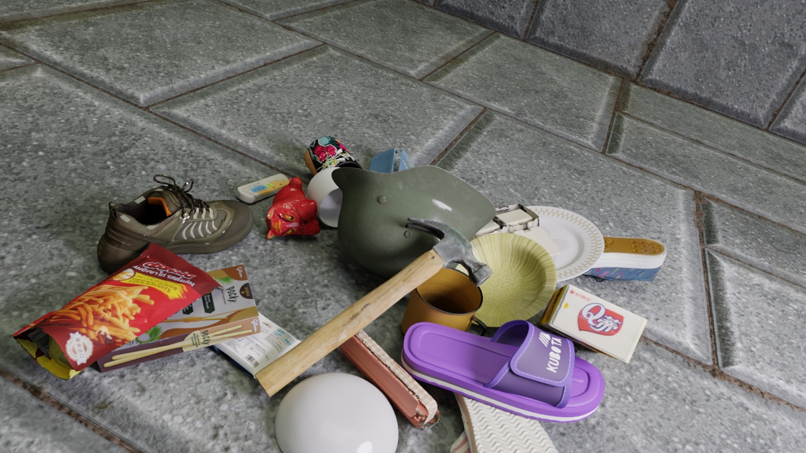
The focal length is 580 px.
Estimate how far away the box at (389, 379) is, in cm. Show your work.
Edge pixels: (350, 337), (434, 423)
Real span across the view ≈ 15.7 cm
Span in the image = sqrt((434 - 350)^2 + (423 - 337)^2) = 120 px
Depth = focal length * real span / span in the image = 580 * 15.7 / 120 = 75.9 cm
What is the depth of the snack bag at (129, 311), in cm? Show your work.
Edge pixels: (35, 360), (190, 263)
Real span across the view ≈ 21.9 cm
Span in the image = sqrt((190 - 35)^2 + (360 - 263)^2) = 183 px
Depth = focal length * real span / span in the image = 580 * 21.9 / 183 = 69.4 cm
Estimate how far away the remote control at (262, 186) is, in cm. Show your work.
Edge pixels: (237, 197), (289, 180)
Real span across the view ≈ 10.2 cm
Span in the image = sqrt((289 - 237)^2 + (197 - 180)^2) = 55 px
Depth = focal length * real span / span in the image = 580 * 10.2 / 55 = 107.6 cm
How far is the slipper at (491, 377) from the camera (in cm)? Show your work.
Edge pixels: (407, 329), (602, 397)
Real span across the view ≈ 26.3 cm
Span in the image = sqrt((602 - 407)^2 + (397 - 329)^2) = 207 px
Depth = focal length * real span / span in the image = 580 * 26.3 / 207 = 73.7 cm
